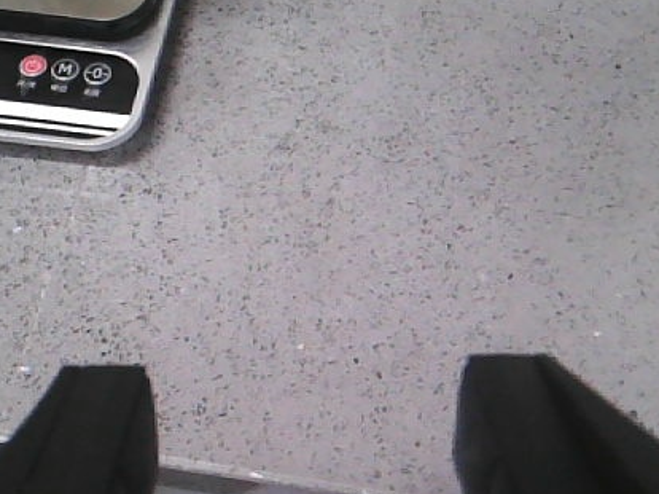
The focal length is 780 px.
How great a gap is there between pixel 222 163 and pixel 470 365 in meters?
0.255

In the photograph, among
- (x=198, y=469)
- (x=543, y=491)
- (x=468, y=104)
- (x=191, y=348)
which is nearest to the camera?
(x=543, y=491)

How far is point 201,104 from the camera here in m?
0.363

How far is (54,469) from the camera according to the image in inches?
3.29

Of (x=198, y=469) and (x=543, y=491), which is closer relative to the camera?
(x=543, y=491)

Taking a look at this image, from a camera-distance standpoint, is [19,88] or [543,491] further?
[19,88]

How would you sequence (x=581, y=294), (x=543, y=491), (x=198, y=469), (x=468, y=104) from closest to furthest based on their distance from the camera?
(x=543, y=491) → (x=198, y=469) → (x=581, y=294) → (x=468, y=104)

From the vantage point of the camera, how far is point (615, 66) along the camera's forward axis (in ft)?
1.276

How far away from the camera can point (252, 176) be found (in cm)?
34.6

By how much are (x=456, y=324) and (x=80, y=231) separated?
16.0 centimetres

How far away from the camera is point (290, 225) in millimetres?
335

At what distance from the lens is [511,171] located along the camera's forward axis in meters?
0.356

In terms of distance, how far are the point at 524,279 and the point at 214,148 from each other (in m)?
0.146

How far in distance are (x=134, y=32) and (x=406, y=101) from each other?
0.429ft

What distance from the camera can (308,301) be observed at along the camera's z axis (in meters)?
0.319

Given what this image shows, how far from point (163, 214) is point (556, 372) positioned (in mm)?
254

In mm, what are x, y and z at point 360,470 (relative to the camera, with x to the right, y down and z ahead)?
(11, 80, 289)

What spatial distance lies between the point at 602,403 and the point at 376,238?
0.792ft

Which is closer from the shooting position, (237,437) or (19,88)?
(237,437)

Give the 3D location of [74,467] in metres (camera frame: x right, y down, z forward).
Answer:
(-0.027, 0.023, 0.084)

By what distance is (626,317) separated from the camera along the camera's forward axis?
325 millimetres

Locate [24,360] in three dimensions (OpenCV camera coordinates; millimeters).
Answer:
(-117, 44, 300)

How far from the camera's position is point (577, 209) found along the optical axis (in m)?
0.348
